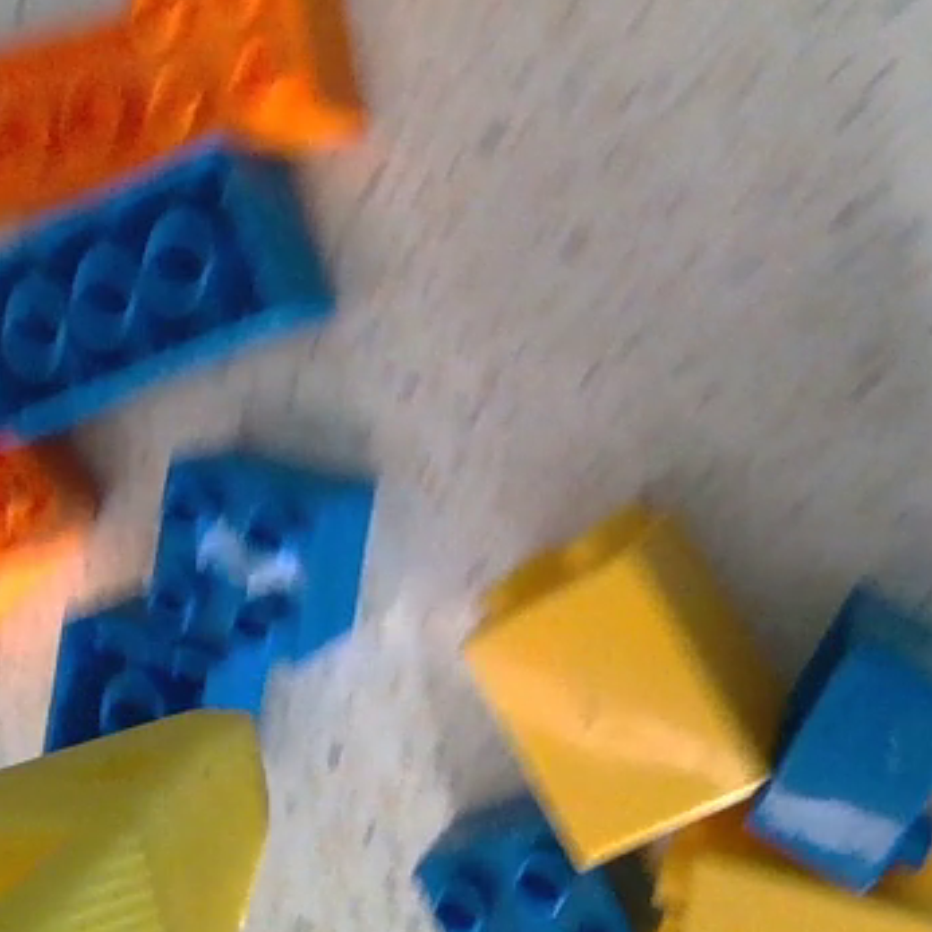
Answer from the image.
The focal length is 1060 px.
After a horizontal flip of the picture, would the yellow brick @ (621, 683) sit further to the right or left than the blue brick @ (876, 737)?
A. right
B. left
A. right

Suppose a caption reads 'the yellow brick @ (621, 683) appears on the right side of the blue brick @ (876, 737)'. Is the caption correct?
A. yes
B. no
B. no

